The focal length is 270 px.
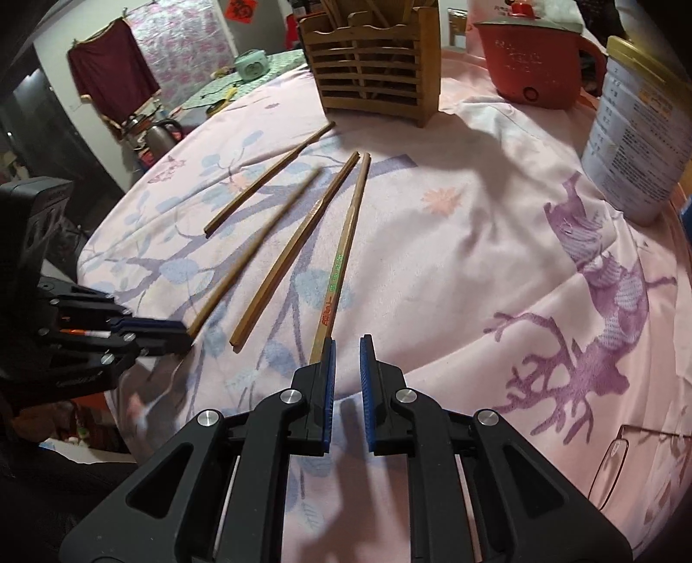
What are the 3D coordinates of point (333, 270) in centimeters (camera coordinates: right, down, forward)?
(-0.9, -0.4, 17.6)

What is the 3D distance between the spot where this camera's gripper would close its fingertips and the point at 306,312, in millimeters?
46

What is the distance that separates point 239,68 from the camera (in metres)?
1.206

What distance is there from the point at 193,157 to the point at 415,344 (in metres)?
0.390

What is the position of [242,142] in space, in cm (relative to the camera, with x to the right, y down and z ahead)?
(-14.1, -18.1, 30.6)

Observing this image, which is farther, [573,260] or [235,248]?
[235,248]

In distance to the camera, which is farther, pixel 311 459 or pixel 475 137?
pixel 475 137

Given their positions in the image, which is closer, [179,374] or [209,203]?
[179,374]

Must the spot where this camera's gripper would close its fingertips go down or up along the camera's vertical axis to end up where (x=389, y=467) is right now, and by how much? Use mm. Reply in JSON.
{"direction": "down", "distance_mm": 60}

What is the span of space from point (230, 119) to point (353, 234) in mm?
366

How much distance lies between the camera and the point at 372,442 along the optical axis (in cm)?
6.6

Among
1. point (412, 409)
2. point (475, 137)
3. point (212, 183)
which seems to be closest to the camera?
point (412, 409)

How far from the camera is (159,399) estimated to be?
0.475ft

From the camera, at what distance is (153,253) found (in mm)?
227

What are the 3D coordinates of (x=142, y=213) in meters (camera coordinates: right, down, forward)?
(-0.280, -0.086, 0.278)

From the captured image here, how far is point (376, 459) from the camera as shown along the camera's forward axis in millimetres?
112

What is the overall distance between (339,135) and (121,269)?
29.7 centimetres

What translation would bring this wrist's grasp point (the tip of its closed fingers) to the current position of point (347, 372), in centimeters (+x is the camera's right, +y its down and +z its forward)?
(-0.1, 1.6, 1.1)

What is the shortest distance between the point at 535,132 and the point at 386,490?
371 millimetres

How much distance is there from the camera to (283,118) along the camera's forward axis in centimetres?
32.2

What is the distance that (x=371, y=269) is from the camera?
171 millimetres

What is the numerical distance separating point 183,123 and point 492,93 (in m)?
1.851

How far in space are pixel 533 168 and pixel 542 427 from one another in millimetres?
223

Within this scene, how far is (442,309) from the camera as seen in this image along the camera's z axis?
14.9 cm

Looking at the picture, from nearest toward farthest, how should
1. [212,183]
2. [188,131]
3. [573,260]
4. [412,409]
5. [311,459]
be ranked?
[412,409] → [311,459] → [573,260] → [212,183] → [188,131]

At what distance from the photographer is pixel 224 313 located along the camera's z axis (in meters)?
0.174

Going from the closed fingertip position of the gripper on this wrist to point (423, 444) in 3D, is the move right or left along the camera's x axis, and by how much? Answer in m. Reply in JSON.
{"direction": "right", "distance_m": 0.019}
